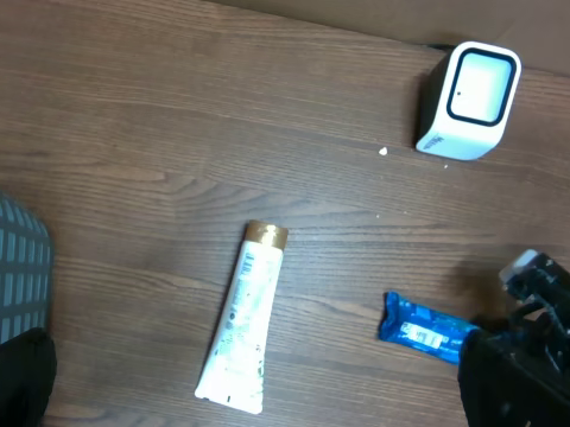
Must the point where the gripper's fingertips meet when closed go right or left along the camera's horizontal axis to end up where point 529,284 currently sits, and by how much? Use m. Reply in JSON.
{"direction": "right", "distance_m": 0.248}

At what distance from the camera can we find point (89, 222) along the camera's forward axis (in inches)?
17.75

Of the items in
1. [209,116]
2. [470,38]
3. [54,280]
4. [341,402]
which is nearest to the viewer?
[54,280]

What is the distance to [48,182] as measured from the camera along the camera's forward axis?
451 mm

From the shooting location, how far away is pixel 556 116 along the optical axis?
1.921ft

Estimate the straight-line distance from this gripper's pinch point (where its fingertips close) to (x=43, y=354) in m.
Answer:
0.048

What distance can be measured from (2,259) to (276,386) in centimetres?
32.1

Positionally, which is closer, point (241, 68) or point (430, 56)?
point (241, 68)

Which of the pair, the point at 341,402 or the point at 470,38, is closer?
the point at 341,402

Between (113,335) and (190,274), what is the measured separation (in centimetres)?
11.3

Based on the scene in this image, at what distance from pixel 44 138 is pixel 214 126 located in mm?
214

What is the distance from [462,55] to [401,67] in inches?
3.86

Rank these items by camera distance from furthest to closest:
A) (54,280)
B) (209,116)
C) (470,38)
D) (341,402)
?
(470,38), (209,116), (341,402), (54,280)

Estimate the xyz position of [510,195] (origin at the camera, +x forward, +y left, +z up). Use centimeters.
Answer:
(55.1, -30.5, 2.5)

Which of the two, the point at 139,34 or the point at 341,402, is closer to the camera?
the point at 341,402

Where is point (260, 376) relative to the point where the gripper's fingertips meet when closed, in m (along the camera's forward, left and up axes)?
(0.340, 0.019, -0.151)

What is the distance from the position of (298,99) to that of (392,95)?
0.133 metres

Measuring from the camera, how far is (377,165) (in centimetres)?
52.6

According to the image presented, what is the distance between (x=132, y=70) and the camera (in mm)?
493

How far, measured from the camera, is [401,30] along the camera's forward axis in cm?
54.8

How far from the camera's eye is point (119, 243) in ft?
1.486

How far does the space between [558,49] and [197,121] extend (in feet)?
1.625

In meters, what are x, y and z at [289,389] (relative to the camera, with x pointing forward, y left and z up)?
(0.458, -0.004, -0.210)

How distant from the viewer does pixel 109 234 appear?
1.486 ft

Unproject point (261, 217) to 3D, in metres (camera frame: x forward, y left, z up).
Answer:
(0.488, 0.031, -0.005)

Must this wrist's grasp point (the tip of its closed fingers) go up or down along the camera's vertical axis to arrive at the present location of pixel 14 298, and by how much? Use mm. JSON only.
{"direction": "down", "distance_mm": 38}

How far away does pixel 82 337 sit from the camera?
428mm
